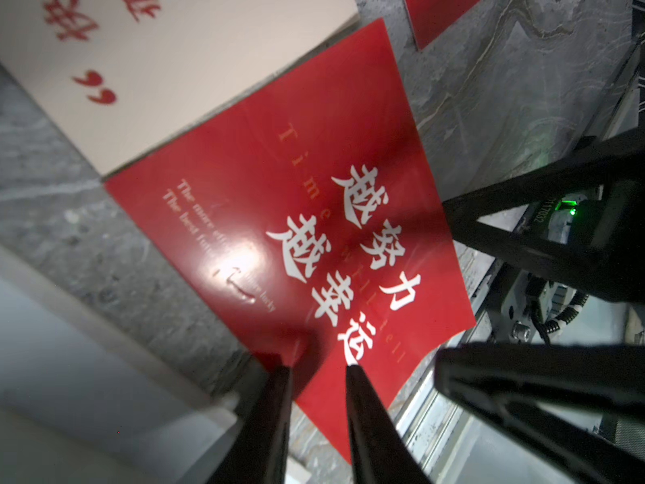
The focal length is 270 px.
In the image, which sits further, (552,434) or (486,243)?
(486,243)

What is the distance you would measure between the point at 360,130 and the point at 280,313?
68 millimetres

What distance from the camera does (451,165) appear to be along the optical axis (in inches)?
5.37

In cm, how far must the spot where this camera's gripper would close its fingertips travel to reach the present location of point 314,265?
3.9

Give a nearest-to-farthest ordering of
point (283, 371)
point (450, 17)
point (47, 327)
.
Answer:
point (47, 327)
point (283, 371)
point (450, 17)

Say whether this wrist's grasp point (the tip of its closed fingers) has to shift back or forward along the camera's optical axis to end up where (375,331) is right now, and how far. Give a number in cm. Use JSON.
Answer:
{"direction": "forward", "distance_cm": 2.4}

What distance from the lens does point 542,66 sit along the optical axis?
0.587ft

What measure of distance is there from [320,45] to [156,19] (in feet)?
0.15

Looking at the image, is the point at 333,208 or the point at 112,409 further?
the point at 333,208

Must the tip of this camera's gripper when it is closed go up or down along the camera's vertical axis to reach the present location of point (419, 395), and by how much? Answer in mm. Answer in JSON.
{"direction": "down", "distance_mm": 30}

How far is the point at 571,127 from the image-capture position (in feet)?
0.73

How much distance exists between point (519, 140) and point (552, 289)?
106 mm

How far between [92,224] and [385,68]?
0.344ft

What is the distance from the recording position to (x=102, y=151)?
6.0cm

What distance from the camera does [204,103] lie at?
70 millimetres

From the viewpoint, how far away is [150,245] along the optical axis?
0.227 ft

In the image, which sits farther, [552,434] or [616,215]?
[616,215]

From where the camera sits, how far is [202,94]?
69 millimetres

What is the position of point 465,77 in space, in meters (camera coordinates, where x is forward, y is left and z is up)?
(0.132, -0.071, 0.077)

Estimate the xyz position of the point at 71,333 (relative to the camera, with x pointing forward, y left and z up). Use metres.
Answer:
(0.063, 0.058, -0.020)

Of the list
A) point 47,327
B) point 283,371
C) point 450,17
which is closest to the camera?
point 47,327

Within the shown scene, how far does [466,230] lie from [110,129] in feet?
0.42

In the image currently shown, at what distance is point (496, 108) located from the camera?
0.15 meters

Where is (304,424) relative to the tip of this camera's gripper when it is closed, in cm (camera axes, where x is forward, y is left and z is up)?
(1.0, 0.6, -2.0)

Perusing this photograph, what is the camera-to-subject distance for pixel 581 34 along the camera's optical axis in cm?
20.8

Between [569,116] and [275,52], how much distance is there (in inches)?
10.18

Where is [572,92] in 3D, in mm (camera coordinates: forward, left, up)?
(215, -203, 113)
